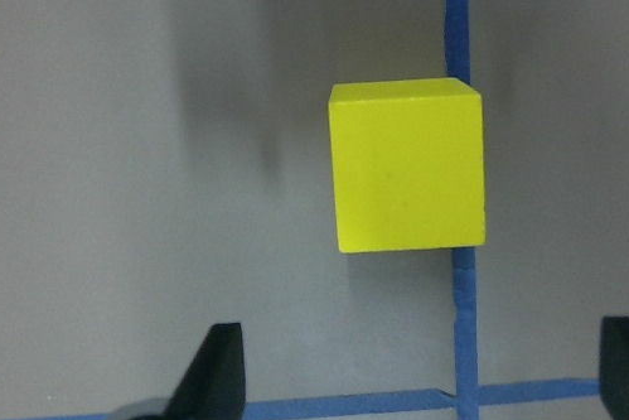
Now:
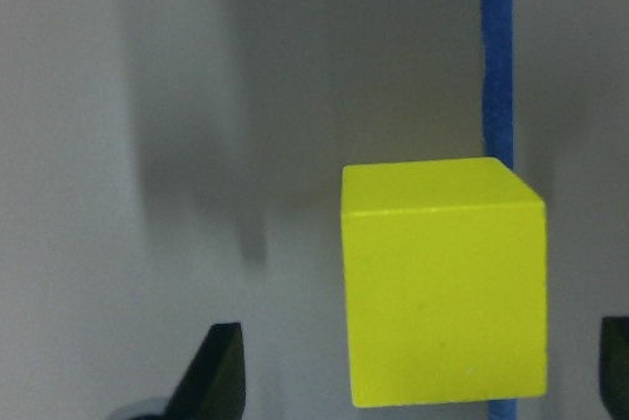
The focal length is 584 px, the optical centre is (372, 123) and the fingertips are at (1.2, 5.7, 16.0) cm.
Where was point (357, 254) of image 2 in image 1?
[340, 133]
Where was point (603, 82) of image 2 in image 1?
[540, 15]
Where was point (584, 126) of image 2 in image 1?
[525, 51]
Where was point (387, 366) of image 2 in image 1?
[364, 220]
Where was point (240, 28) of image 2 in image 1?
out of view
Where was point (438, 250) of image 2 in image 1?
[400, 130]
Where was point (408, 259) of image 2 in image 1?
[378, 137]
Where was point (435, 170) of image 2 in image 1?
[405, 85]
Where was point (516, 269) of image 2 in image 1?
[459, 145]
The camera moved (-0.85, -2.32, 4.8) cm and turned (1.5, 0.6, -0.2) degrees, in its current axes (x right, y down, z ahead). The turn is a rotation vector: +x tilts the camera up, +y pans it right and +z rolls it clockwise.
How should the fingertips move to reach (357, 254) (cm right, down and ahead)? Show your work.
Same point in image 1: (340, 133)
Lens distortion: small
Corrected for the turn = (340, 133) rotated by (-1.5, -0.6, 0.2) degrees = (334, 148)
Parallax in y = 148 − 254 = -106 px
Pixels from centre = 148 − 123 = 25 px
Depth = (focal length × move down − pixels from centre × move ahead) ÷ parallax = (584 × (-2.32) − 25 × 4.8) ÷ (-106) = (-1354.88 − 120) ÷ (-106) = -1474.88 ÷ (-106) = 13.9 cm
Right of the camera = (x − centre x) × depth ÷ focal length = (357 − 372) × 13.9 ÷ 584 = -0.4 cm
Down from the camera = (y − centre y) × depth ÷ focal length = (254 − 123) × 13.9 ÷ 584 = 3.1 cm
Offset = (right, down, depth) − fingertips = (-0.4, 3.1, 13.9) − (1.2, 5.7, 16.0) = (-1.6, -2.6, -2.1) cm
Between the fingers? no
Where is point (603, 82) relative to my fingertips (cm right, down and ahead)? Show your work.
Same point in image 1: (540, 15)
Lens distortion: small
Corrected for the turn = (540, 15) rotated by (-1.5, -0.6, 0.2) degrees = (533, 32)
Parallax in x = 533 − 603 = -70 px
Pixels from centre = 533 − 372 = 161 px
Depth = (focal length × move right − pixels from centre × move ahead) ÷ parallax = (584 × (-0.85) − 161 × 4.8) ÷ (-70) = (-496.4 − 772.8) ÷ (-70) = -1269.2 ÷ (-70) = 18.1 cm
Right of the camera = (x − centre x) × depth ÷ focal length = (603 − 372) × 18.1 ÷ 584 = 7.2 cm
Down from the camera = (y − centre y) × depth ÷ focal length = (82 − 123) × 18.1 ÷ 584 = -1.3 cm
Offset = (right, down, depth) − fingertips = (7.2, -1.3, 18.1) − (1.2, 5.7, 16.0) = (6.0, -7.0, 2.1) cm
Between the fingers? no
